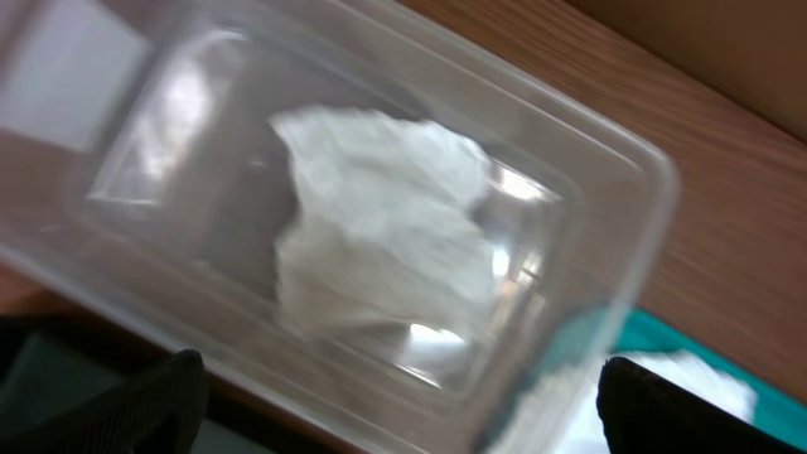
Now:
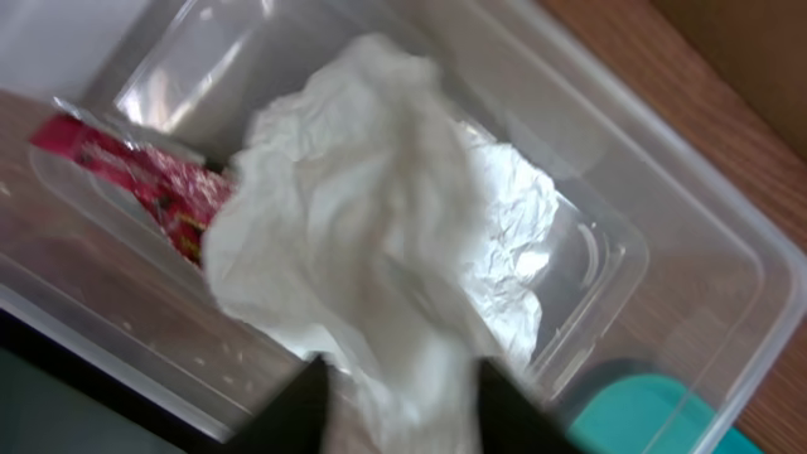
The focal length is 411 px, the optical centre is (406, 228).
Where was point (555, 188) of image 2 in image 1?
[483, 150]
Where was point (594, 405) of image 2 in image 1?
[565, 344]
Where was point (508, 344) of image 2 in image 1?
[467, 293]
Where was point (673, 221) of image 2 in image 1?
[569, 151]
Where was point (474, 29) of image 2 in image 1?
[371, 30]
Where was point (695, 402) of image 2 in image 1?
[667, 332]
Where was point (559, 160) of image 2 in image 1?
[482, 129]
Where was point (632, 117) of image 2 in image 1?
[492, 67]
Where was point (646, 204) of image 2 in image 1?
[547, 144]
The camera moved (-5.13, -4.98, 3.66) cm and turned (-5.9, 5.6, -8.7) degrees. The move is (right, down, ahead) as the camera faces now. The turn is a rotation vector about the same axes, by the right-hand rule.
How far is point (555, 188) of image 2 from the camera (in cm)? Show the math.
Same point in image 1: (483, 150)
Lens distortion: small
Corrected for the turn = (483, 150) rotated by (5.9, -5.6, 8.7) degrees = (458, 117)
Disparity in x = 458 - 555 = -97 px
Pixels from centre = 458 - 406 = 52 px
Depth = (focal length * move right - pixels from centre * move ahead) / disparity = (411 * (-5.13) - 52 * 3.66) / (-97) = (-2108.43 - 190.32) / (-97) = -2298.75 / (-97) = 23.7 cm
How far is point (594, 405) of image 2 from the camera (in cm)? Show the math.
Same point in image 1: (565, 344)
Lens distortion: small
Corrected for the turn = (565, 344) rotated by (5.9, -5.6, 8.7) degrees = (502, 315)
Disparity in x = 502 - 594 = -92 px
Pixels from centre = 502 - 406 = 96 px
Depth = (focal length * move right - pixels from centre * move ahead) / disparity = (411 * (-5.13) - 96 * 3.66) / (-92) = (-2108.43 - 351.36) / (-92) = -2459.79 / (-92) = 26.7 cm
